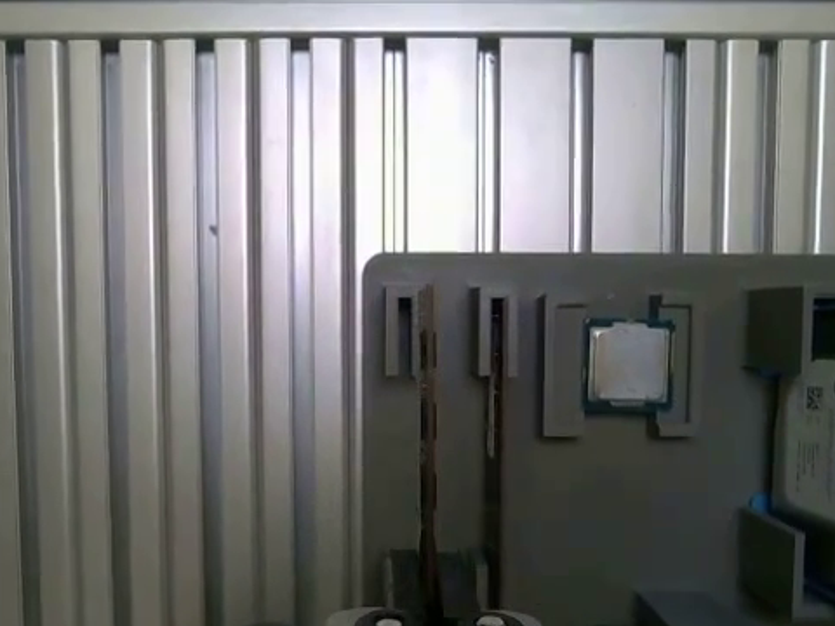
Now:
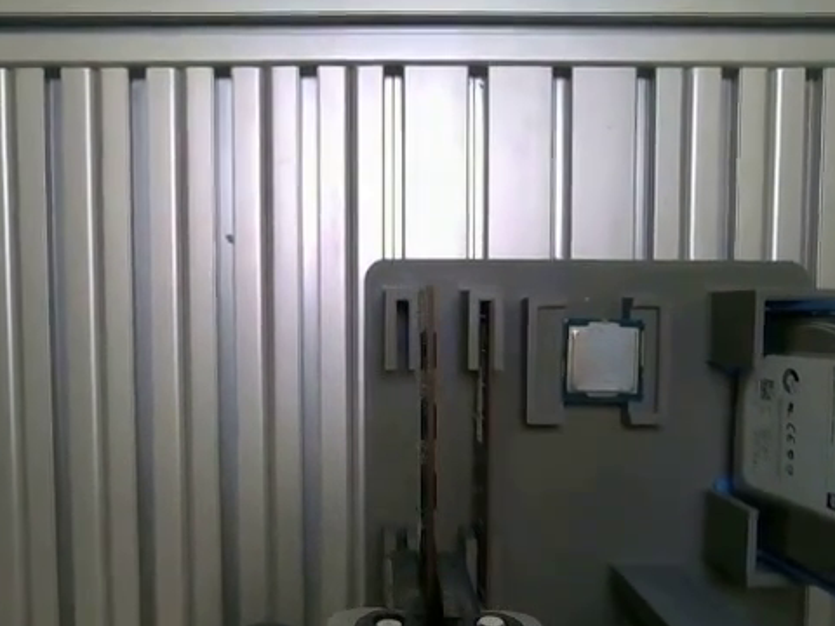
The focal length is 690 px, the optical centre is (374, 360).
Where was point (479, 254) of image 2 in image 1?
[489, 247]
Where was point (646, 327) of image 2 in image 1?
[676, 328]
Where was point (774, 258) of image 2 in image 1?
[817, 250]
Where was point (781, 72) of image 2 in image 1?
[826, 44]
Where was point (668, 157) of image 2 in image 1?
[699, 139]
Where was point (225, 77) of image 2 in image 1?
[207, 50]
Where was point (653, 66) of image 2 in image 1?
[683, 39]
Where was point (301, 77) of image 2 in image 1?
[292, 50]
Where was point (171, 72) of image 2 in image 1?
[147, 45]
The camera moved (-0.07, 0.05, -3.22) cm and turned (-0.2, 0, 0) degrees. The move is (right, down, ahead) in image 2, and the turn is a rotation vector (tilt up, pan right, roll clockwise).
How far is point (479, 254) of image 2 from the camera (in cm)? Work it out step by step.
Match in image 1: (489, 247)
Lens distortion: small
Corrected for the turn = (489, 247) rotated by (0.2, 0, 0) degrees = (489, 245)
Shift in x = 489 - 479 = 10 px
Pixels from centre = 489 - 374 = 115 px
Depth = (focal length * move right - pixels from centre * move ahead) / shift = (690 * (-0.07) - 115 * (-3.22)) / 10 = (-48.3 - (-370.3)) / 10 = 322 / 10 = 32.2 cm
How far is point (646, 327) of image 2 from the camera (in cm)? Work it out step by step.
Match in image 1: (676, 328)
Lens distortion: small
Corrected for the turn = (676, 328) rotated by (0.2, 0, 0) degrees = (676, 326)
Shift in x = 676 - 646 = 30 px
Pixels from centre = 676 - 374 = 302 px
Depth = (focal length * move right - pixels from centre * move ahead) / shift = (690 * (-0.07) - 302 * (-3.22)) / 30 = (-48.3 - (-972.44)) / 30 = 924.14 / 30 = 30.8 cm
